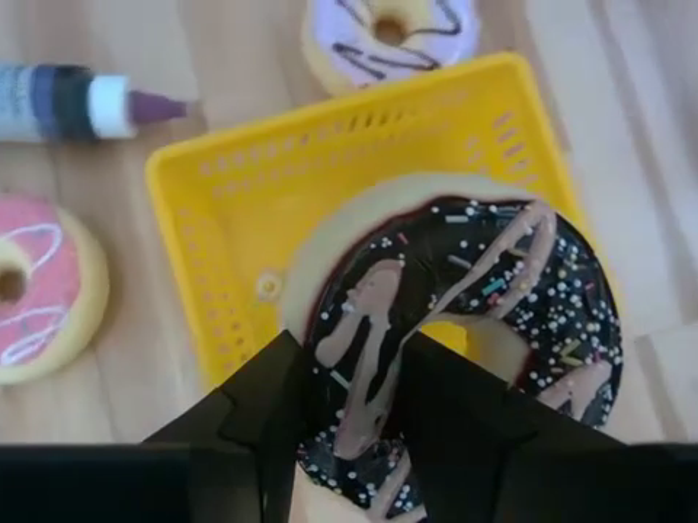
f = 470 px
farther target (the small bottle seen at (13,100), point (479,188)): the small bottle seen at (13,100)
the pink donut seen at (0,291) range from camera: 7.5 in
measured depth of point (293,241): 9.0 in
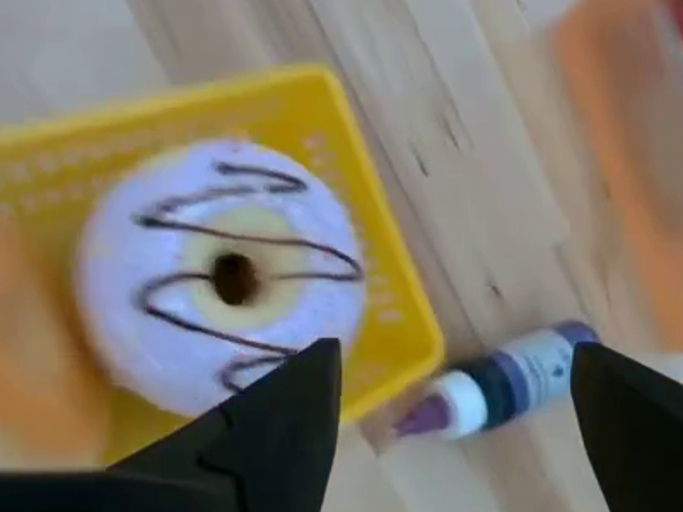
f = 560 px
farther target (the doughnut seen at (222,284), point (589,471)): point (589,471)
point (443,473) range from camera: 10.2 in
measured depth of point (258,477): 2.5 in
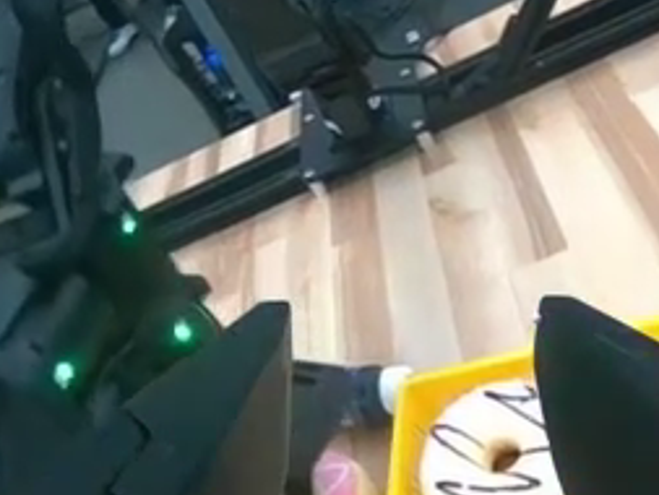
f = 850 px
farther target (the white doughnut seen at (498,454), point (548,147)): point (548,147)
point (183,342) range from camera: 15.9 in
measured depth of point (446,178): 27.6 in
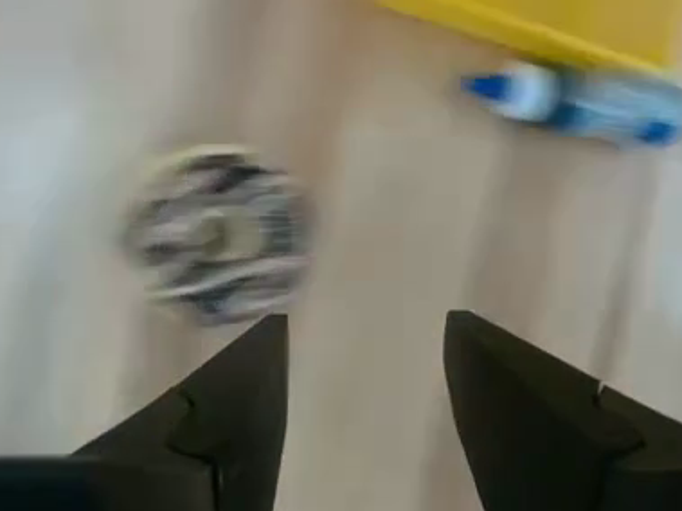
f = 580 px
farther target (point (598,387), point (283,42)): point (283,42)
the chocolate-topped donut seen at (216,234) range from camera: 10.3 in
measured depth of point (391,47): 12.0 in
